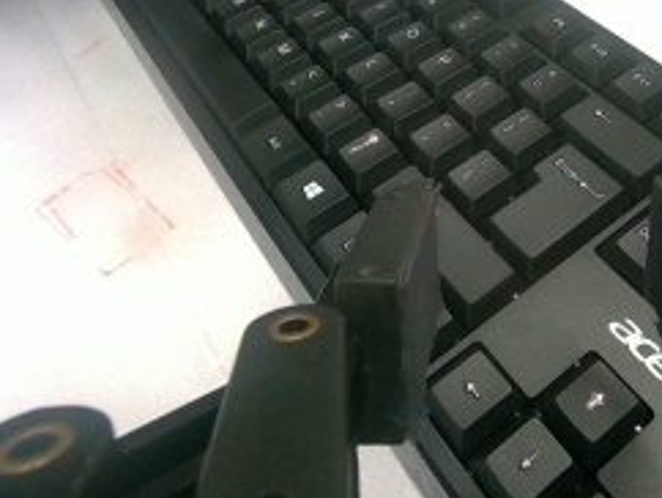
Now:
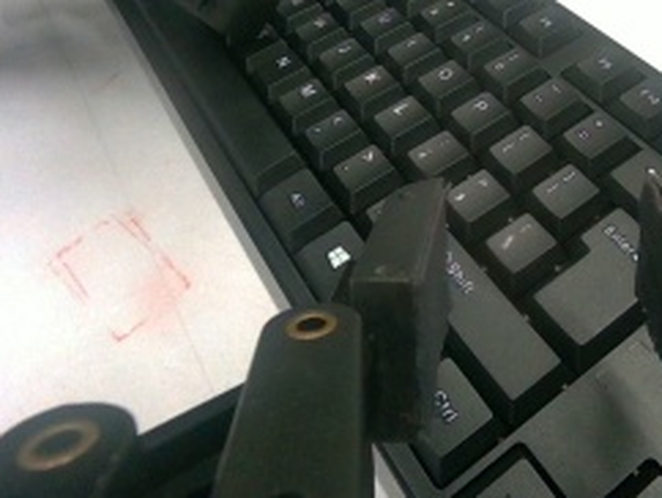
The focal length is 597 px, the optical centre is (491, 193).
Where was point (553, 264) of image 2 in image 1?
[509, 193]
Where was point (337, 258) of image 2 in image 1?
[312, 191]
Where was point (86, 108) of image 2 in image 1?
[69, 72]
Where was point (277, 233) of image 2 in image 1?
[257, 175]
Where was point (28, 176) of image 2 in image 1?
[14, 133]
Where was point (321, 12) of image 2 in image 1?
out of view
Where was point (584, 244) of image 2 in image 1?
[536, 174]
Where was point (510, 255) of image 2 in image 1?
[469, 185]
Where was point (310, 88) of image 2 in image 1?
[286, 47]
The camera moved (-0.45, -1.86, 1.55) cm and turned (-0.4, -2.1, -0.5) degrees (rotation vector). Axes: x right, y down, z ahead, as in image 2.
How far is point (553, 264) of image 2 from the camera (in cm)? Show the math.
Match in image 1: (509, 193)
Lens distortion: small
Without the rotation = (509, 193) rotated by (0.4, 2.1, 0.5) degrees = (531, 189)
Parallax in y = 189 − 264 = -75 px
Pixels from centre = 189 − 193 = -4 px
Depth = (focal length × move down − pixels from centre × move ahead) / parallax = (597 × (-1.86) − (-4) × 1.55) / (-75) = (-1110.42 − (-6.2)) / (-75) = -1104.22 / (-75) = 14.7 cm
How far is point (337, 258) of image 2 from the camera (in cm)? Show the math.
Match in image 1: (312, 191)
Lens distortion: small
Without the rotation = (312, 191) rotated by (0.4, 2.1, 0.5) degrees = (336, 185)
Parallax in y = 185 − 258 = -73 px
Pixels from centre = 185 − 193 = -8 px
Depth = (focal length × move down − pixels from centre × move ahead) / parallax = (597 × (-1.86) − (-8) × 1.55) / (-73) = (-1110.42 − (-12.4)) / (-73) = -1098.02 / (-73) = 15.0 cm
